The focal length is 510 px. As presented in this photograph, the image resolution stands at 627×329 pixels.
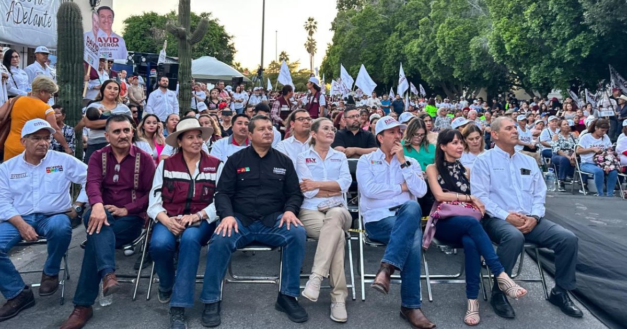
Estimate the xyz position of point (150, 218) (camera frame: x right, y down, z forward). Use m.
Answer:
(-1.52, 0.50, 4.73)

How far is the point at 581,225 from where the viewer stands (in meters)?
7.18

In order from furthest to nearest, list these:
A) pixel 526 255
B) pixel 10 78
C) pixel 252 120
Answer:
pixel 10 78 → pixel 526 255 → pixel 252 120

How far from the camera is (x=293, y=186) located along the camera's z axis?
485 centimetres

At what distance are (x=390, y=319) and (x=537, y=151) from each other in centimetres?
695

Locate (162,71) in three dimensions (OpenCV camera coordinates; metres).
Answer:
(-3.70, -2.27, 12.44)

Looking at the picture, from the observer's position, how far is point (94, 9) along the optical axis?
789 inches

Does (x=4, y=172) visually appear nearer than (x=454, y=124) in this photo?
Yes

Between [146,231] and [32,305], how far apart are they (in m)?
1.12

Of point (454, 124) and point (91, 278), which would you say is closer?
point (91, 278)

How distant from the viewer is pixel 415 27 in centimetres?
4525

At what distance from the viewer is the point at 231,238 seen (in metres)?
4.30

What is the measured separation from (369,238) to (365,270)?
0.77 metres

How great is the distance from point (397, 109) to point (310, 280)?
60.2 ft

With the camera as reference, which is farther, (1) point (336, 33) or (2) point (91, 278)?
(1) point (336, 33)

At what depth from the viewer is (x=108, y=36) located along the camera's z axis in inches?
420

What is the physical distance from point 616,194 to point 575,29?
35.0 feet

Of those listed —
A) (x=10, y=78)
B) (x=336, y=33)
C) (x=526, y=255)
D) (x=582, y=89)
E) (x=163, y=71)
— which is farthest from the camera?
(x=336, y=33)

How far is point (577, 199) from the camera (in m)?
9.96

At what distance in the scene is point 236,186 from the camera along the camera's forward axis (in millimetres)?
4715

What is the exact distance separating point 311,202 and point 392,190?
80cm

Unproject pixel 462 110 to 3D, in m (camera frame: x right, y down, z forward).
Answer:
(5.25, -1.89, 17.94)

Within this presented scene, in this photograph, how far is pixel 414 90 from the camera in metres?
28.4
